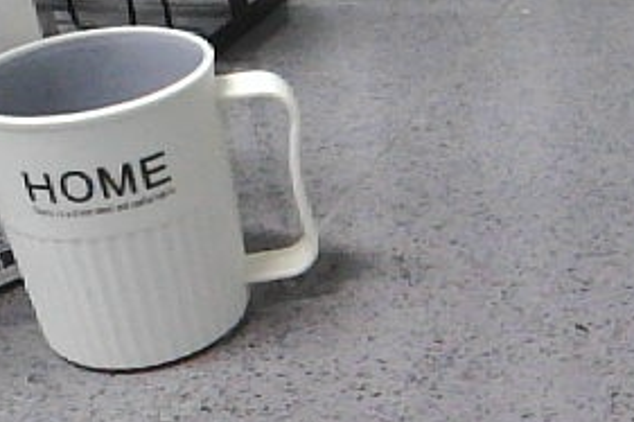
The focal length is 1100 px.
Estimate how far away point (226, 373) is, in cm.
36.9
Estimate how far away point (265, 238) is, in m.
0.446
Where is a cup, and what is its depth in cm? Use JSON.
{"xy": [98, 127], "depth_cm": 31.9}
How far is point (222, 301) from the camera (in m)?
0.375
